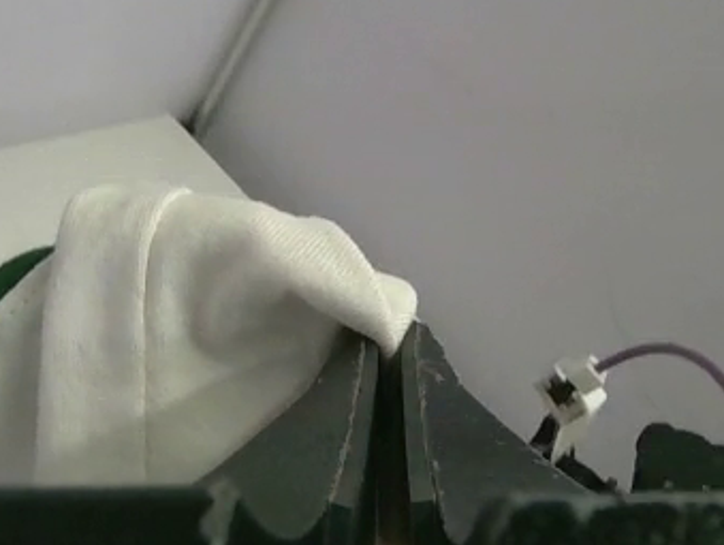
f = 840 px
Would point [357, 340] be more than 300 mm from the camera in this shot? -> No.
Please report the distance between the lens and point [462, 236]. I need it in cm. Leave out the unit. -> 96.3
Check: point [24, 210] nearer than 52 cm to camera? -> No.
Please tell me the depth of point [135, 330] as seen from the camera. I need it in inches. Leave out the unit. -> 4.9
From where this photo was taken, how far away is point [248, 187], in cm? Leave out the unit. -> 110.4
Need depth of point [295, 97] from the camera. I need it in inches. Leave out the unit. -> 40.3
